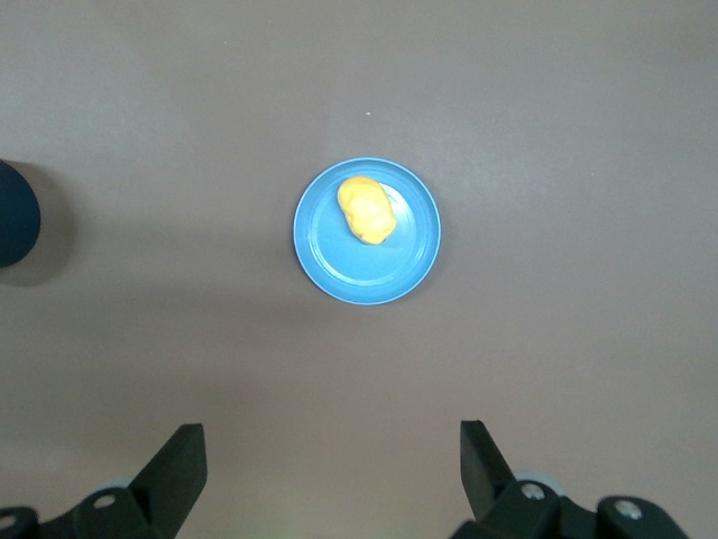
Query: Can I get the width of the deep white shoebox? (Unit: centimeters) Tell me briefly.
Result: This photo doesn't show any deep white shoebox.
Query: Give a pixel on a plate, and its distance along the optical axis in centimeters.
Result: 380,271, 60.6 cm
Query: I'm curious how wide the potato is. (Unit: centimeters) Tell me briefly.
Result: Just about 6.2 cm.
